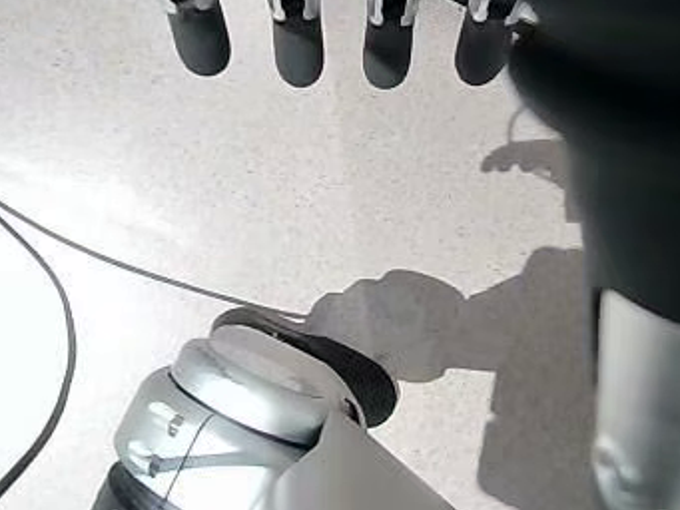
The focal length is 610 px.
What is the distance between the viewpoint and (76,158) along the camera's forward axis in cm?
61.2

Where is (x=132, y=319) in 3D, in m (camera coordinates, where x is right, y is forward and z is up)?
(-0.209, 0.610, -0.065)

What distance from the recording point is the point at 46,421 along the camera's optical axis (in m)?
0.591

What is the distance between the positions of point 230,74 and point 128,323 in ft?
0.914

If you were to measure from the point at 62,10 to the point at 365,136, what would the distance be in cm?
33.7

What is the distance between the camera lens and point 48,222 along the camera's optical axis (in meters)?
0.606

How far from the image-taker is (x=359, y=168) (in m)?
0.658

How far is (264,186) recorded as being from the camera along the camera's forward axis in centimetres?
63.5

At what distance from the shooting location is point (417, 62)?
26.72 inches

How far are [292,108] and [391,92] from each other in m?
0.114

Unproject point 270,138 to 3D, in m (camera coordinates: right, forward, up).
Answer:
(-0.075, 0.641, 0.124)

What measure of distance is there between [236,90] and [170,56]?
2.92 inches

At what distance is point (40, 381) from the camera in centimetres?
59.4

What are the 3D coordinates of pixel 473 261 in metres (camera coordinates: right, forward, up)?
(0.145, 0.665, -0.008)

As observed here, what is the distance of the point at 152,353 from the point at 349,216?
0.809ft

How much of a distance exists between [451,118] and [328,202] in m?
0.171

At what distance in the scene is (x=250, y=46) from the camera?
64.7 cm

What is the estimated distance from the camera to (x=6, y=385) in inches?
23.25
